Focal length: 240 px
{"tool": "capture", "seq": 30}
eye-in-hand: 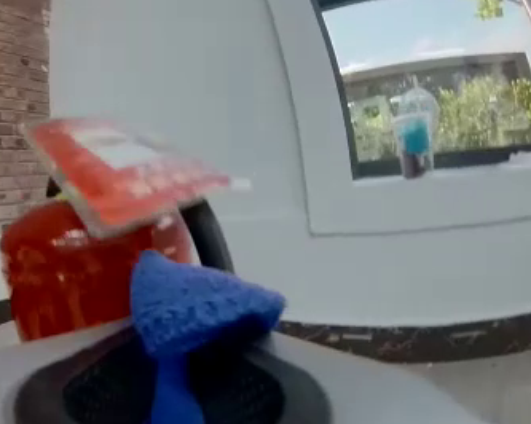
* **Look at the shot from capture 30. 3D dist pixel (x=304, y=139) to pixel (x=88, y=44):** 91.3 cm
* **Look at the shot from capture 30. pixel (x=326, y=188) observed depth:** 51.1 cm
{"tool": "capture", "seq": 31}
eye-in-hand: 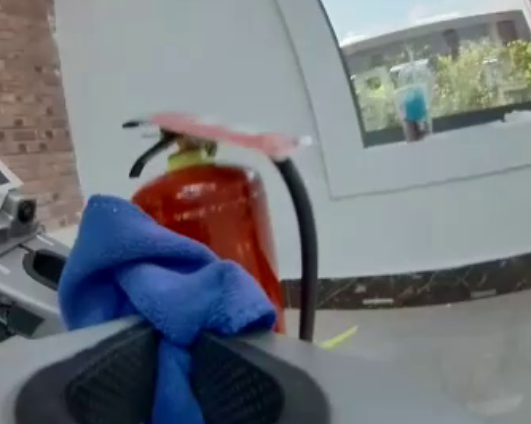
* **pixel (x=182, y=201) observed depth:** 15.9 cm
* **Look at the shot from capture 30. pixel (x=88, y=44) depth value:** 64.2 cm
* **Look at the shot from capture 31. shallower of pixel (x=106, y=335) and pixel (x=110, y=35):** pixel (x=106, y=335)
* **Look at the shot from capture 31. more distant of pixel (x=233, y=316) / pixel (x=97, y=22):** pixel (x=97, y=22)
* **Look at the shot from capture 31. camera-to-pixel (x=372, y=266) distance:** 61.5 cm
